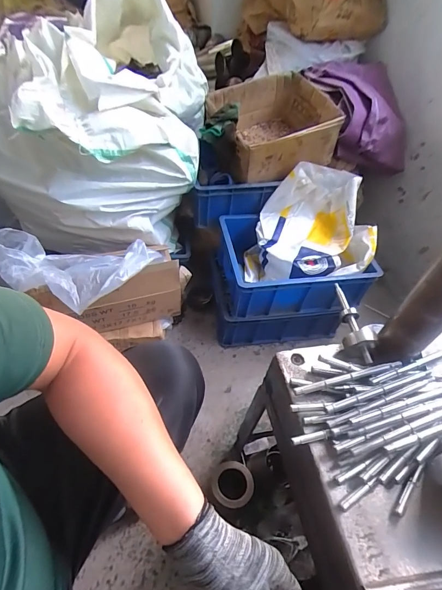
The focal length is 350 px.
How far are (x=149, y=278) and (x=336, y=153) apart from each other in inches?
28.46

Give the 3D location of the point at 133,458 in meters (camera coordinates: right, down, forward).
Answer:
(-0.095, 0.175, 0.365)

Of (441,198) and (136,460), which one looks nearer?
(136,460)

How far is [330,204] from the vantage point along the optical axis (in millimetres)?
1083

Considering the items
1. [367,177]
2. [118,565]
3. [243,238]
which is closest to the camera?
[118,565]

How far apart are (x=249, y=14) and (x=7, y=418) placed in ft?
5.29

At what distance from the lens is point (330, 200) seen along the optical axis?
3.519 ft

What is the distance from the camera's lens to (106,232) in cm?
100.0

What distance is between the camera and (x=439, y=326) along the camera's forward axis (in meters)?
0.50

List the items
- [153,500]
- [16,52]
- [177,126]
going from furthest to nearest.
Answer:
[177,126] → [16,52] → [153,500]

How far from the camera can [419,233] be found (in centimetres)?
128.4

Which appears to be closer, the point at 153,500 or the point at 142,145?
the point at 153,500

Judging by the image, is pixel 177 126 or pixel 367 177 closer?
pixel 177 126

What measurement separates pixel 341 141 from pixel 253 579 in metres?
1.12

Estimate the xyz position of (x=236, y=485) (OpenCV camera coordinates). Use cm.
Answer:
(3.1, 39.5, 71.3)

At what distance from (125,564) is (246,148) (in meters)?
1.02

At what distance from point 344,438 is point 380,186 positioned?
1145 millimetres

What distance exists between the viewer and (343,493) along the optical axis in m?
0.45

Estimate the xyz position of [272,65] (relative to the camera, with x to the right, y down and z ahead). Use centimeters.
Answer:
(20.9, -93.5, 147.8)

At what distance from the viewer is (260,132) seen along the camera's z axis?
118.1cm

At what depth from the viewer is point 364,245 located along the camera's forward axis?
968 millimetres

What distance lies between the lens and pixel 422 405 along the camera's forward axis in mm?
491

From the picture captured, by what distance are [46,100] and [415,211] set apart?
3.811 feet
